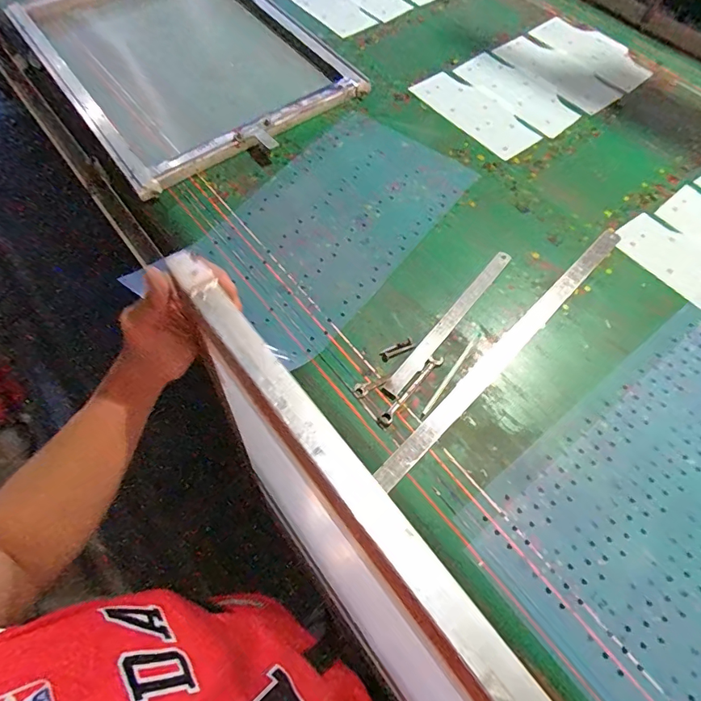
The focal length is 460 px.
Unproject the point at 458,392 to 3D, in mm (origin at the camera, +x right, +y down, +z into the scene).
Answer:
(160, 63, 681)

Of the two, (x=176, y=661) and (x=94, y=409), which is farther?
(x=94, y=409)

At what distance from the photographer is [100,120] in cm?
104.5

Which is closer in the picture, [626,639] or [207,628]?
[207,628]

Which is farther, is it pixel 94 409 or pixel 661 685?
pixel 661 685

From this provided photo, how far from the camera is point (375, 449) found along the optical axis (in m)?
0.643

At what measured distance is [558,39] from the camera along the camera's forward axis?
3.478 feet

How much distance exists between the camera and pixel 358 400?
0.672 meters

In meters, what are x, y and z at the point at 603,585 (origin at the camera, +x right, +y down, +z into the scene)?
(0.313, 0.291, 0.567)

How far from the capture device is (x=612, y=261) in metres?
0.784

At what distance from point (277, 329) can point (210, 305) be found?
1.151 ft

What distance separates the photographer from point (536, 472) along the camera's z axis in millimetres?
630

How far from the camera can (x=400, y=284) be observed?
0.766 m

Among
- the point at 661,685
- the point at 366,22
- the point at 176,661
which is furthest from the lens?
the point at 366,22

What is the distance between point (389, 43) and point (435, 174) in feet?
1.395

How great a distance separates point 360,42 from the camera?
1.068 meters

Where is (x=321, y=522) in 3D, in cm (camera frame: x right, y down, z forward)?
(-3.6, 21.2, 56.6)

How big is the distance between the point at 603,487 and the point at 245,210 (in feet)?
2.375

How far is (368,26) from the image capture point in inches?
43.00

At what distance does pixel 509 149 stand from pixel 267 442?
74.9 centimetres

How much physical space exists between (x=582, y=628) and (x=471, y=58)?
1.109 meters

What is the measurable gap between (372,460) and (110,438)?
13.12 inches

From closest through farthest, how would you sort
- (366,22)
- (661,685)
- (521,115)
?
(661,685) → (521,115) → (366,22)
